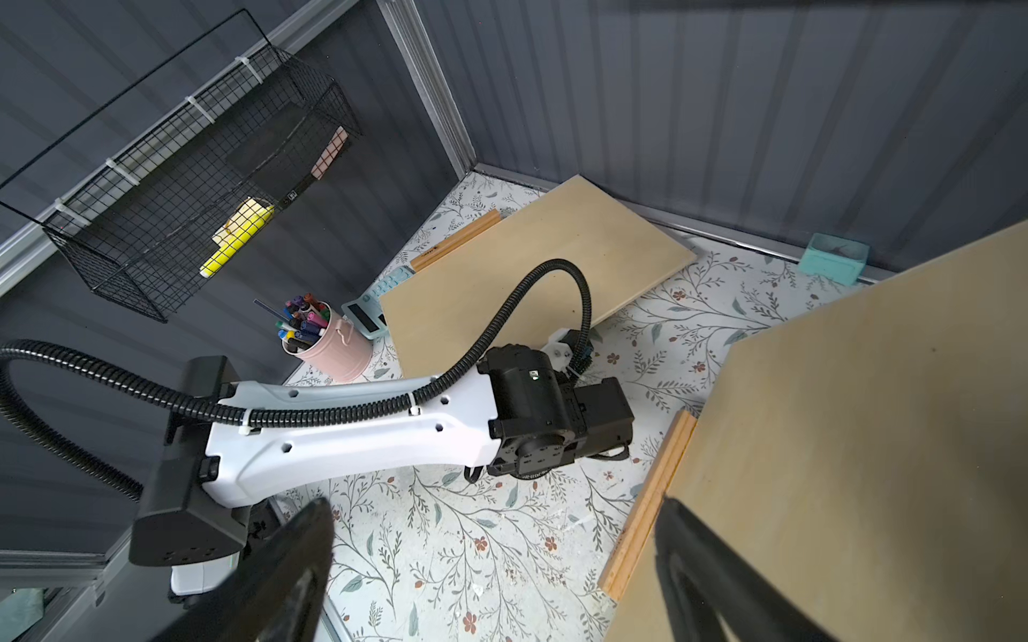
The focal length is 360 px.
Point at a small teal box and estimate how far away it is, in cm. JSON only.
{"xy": [833, 257], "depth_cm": 44.3}
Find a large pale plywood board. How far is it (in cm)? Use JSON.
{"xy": [576, 226], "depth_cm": 61.4}
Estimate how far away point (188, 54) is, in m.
0.475
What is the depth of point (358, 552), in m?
0.498
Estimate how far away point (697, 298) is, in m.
0.515
